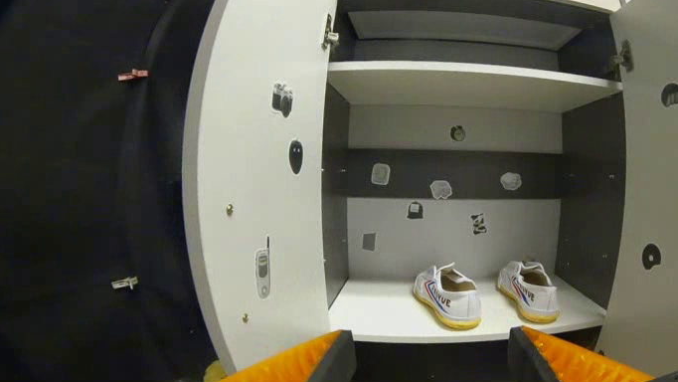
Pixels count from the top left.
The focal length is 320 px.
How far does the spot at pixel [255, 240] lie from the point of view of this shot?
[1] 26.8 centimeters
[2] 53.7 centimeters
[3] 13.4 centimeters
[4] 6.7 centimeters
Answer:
[1] 26.8 centimeters
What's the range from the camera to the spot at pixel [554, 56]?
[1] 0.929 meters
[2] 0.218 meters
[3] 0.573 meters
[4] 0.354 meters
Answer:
[3] 0.573 meters
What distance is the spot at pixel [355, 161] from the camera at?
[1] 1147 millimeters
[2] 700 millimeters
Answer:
[2] 700 millimeters
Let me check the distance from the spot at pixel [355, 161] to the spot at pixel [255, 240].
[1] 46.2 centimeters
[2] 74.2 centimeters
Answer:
[1] 46.2 centimeters
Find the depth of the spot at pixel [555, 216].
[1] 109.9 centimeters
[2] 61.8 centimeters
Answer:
[2] 61.8 centimeters
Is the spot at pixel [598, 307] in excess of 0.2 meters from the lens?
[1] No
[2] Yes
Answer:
[2] Yes
